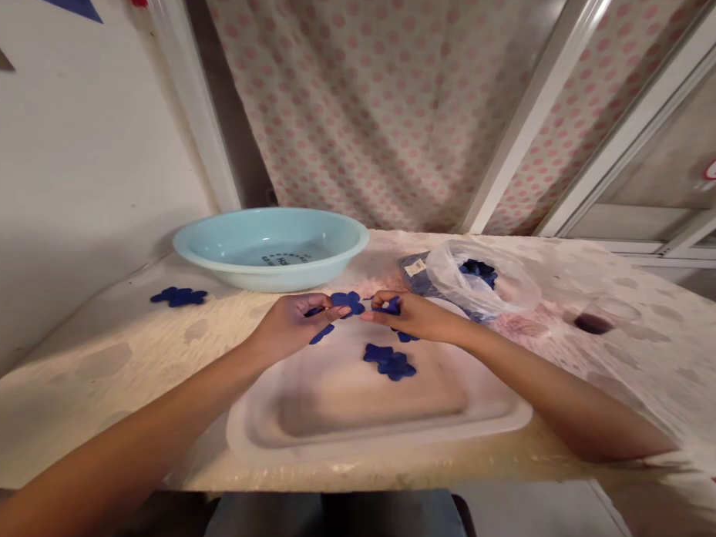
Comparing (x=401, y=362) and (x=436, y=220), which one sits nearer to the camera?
(x=401, y=362)

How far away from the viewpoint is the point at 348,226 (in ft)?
1.773

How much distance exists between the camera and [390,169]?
76.1 cm

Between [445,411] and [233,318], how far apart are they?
1.136ft

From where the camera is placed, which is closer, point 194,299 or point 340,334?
point 340,334

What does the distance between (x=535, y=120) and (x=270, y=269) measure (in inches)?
29.64

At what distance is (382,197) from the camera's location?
32.99 inches

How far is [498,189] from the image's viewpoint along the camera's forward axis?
696 mm

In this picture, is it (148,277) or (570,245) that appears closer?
(148,277)

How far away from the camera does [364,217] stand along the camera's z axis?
0.869 metres

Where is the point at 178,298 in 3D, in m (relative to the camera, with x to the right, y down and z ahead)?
(-0.314, 0.070, 0.427)

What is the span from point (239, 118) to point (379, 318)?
2.638ft

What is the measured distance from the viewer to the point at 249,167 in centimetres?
76.9

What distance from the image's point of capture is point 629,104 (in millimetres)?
605

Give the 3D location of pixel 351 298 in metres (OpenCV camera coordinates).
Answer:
(-0.007, 0.047, 0.281)

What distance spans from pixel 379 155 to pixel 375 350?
0.727m

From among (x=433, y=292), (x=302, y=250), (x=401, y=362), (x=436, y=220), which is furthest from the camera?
(x=436, y=220)

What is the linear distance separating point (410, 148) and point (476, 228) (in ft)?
1.261

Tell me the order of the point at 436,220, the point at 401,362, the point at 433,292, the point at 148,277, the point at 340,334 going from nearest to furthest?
the point at 401,362 → the point at 340,334 → the point at 433,292 → the point at 148,277 → the point at 436,220

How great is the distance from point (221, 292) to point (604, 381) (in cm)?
62.8

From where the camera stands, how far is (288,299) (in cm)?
24.6

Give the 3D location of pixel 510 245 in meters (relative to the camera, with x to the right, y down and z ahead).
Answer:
(0.460, -0.094, 0.722)

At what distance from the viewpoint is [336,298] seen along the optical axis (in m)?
0.269
